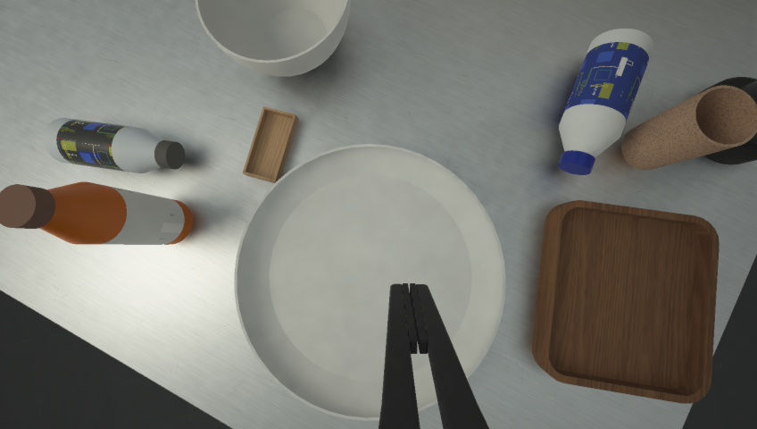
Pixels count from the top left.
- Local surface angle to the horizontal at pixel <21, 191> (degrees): 0
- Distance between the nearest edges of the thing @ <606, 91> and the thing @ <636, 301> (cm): 2.6
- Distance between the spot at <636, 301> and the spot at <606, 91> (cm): 21.4
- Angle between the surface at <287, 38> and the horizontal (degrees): 0
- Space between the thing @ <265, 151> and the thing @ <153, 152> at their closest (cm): 7.1
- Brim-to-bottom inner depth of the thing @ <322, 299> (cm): 2.4
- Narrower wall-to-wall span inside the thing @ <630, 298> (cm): 14.5
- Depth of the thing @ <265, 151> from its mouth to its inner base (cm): 1.0
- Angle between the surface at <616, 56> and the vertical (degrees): 67
